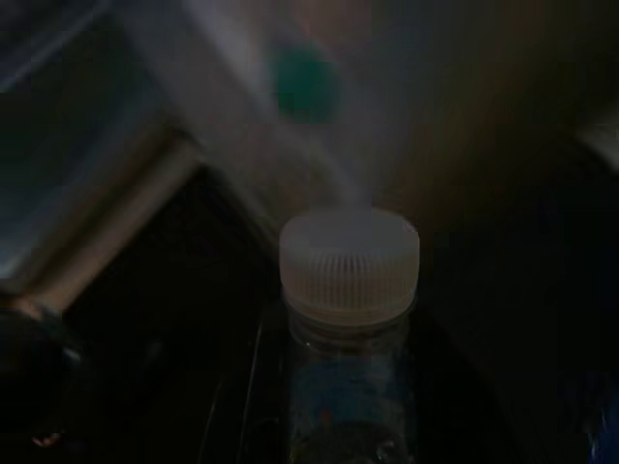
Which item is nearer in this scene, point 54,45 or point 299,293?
point 299,293

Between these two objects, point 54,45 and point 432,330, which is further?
point 54,45

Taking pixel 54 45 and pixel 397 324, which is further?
pixel 54 45

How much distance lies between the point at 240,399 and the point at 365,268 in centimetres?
3.1

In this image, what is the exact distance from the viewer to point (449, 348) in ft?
0.245

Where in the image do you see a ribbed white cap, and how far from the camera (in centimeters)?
(348, 260), 6.8 centimeters

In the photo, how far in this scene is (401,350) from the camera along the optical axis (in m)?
0.074

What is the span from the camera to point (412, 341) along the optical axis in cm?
7.8

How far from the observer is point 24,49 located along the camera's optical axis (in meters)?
0.302

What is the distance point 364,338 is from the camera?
70 mm

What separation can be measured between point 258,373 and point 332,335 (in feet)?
0.049

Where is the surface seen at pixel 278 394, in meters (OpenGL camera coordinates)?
(-0.006, -0.030, -0.068)

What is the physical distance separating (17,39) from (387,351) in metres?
0.362

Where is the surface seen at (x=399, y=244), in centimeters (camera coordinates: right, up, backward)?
(1.7, -0.3, -7.2)

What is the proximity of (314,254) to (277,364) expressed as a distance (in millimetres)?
22

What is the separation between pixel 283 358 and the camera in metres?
0.073

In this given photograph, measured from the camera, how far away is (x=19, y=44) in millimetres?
297

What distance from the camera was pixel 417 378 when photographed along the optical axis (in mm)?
76
